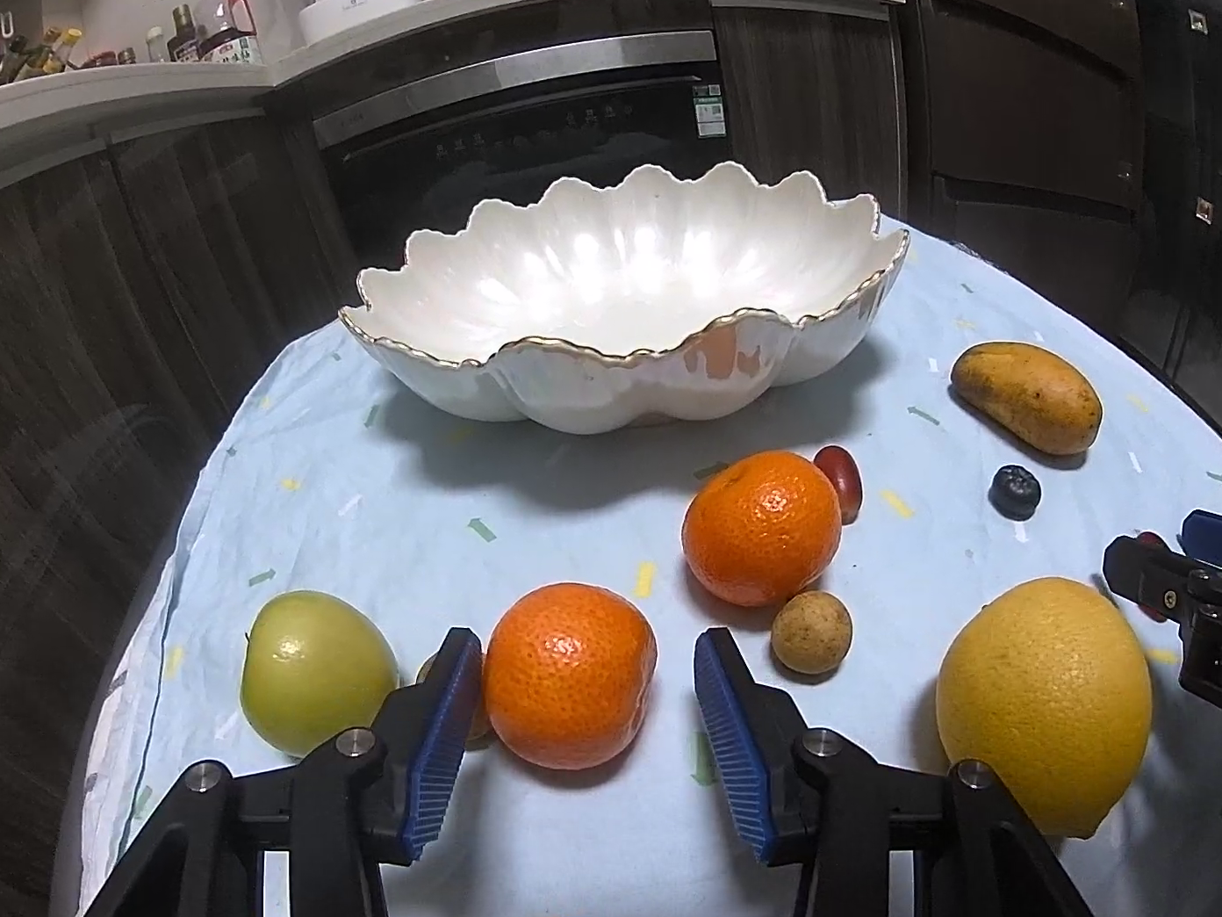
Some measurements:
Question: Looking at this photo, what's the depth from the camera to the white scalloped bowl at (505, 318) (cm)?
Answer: 32.0 centimetres

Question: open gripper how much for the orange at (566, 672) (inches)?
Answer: 1.4 inches

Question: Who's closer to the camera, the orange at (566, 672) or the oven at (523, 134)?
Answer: The orange

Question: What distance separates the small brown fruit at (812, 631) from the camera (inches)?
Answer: 4.9 inches

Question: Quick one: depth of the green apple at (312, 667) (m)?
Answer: 0.117 metres

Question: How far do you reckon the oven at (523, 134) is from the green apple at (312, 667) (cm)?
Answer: 75.5 centimetres

